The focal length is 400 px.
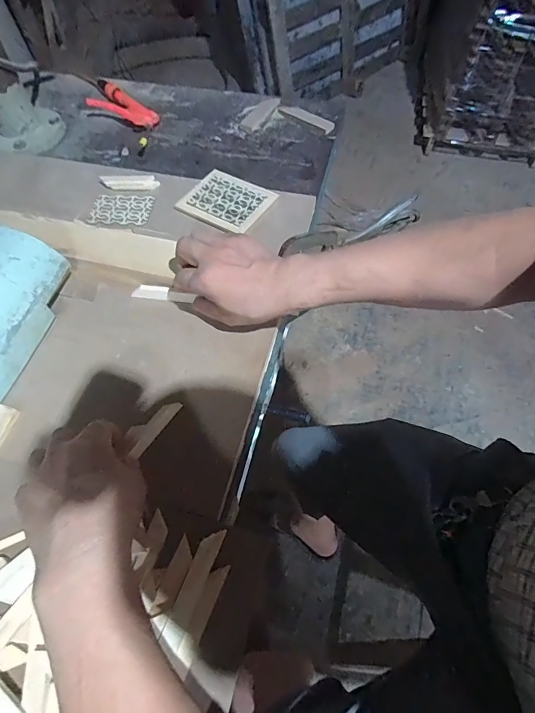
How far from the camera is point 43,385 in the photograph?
0.449 m

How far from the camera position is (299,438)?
0.679 metres

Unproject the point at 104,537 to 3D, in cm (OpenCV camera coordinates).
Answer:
(-10.6, 11.8, 26.3)

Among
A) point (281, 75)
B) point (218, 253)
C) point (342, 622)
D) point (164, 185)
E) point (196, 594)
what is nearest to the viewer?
point (196, 594)

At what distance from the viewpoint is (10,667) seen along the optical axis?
325mm

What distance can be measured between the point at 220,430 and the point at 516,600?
30.6 cm

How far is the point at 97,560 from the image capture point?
0.249 meters

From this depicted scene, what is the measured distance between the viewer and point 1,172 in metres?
0.654

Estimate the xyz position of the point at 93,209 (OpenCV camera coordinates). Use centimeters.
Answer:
(-25.8, -21.9, 59.9)

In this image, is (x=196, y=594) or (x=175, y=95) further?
(x=175, y=95)

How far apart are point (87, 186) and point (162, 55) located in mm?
2272

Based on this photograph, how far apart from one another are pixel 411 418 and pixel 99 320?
3.570 feet

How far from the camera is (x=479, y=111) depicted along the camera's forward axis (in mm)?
1649

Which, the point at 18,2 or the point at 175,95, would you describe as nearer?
the point at 175,95

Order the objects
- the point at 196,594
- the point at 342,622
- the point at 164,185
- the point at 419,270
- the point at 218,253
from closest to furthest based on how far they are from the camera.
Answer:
the point at 196,594 → the point at 419,270 → the point at 218,253 → the point at 164,185 → the point at 342,622

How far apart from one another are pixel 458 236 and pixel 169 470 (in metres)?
0.354

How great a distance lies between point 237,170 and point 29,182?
0.327 meters

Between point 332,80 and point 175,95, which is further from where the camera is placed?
point 332,80

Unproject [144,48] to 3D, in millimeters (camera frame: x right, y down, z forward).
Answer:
(-701, -1760, 2310)

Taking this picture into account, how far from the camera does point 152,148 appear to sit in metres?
0.697

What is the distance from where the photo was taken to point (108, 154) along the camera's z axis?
0.700 meters

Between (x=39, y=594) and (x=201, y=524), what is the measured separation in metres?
0.158

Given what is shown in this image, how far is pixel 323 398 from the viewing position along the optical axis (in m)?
1.332
